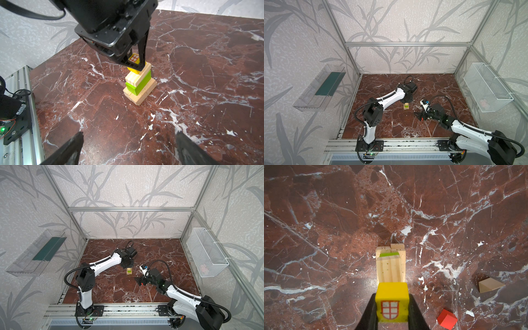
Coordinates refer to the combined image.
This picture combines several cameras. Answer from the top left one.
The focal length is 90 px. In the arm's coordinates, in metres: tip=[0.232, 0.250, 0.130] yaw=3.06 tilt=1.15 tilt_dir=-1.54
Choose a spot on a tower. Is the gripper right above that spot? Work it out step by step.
Tower: at (139, 84)
Going straight down, the gripper lands at: (141, 148)
Error right in the picture ≈ 0.012 m (measured in the arm's xy plane; from this camera angle, the point appears left of the landing spot)
Error up in the picture ≈ 0.106 m
Picture right, in the arm's axes = (cos(yaw), sin(yaw)) = (cos(3.06), sin(3.06)) = (-0.997, 0.082)
Picture up, in the arm's axes = (-sin(yaw), cos(yaw)) = (-0.082, -0.997)
Move = error right × picture right + error up × picture up = 0.012 × (-0.997, 0.082) + 0.106 × (-0.082, -0.997) = (-0.021, -0.105) m
Goal = tip + move = (0.232, 0.250) + (-0.021, -0.105) = (0.211, 0.145) m
Distance to move = √((-0.021)² + (-0.105)²) = 0.107 m
Lined up (within 0.02 m)? 0.107 ≥ 0.02, so no
